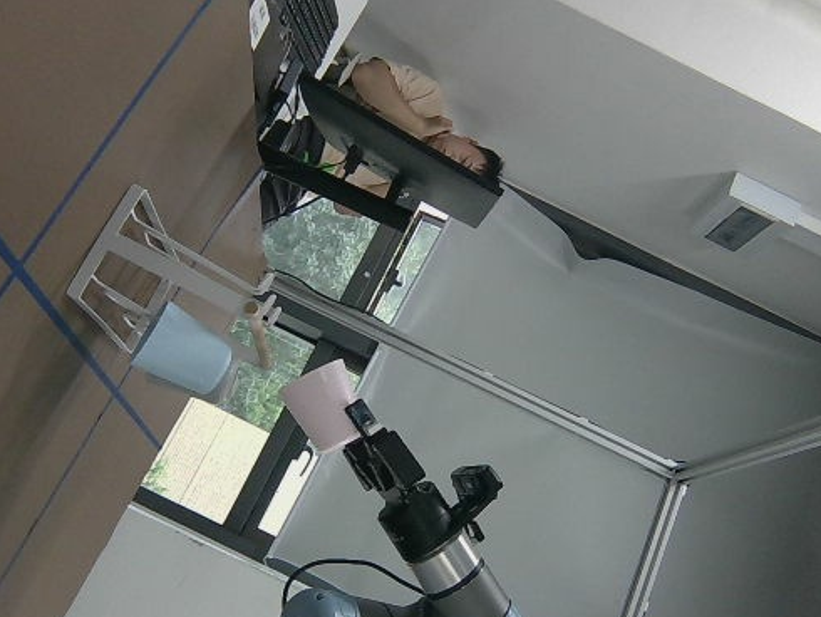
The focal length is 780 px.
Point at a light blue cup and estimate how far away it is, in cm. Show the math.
Location: (181, 349)
Endpoints: (147, 330), (220, 381)
Size in the image = √((220 − 147)² + (381 − 330)²) = 89 px
True size ≈ 8.7 cm
Distance from the camera = focal length × true size ÷ size in the image = 780 × 8.7 ÷ 89 = 76.2 cm
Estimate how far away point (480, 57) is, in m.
2.554
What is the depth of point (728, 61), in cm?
223.5
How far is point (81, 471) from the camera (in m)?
1.044
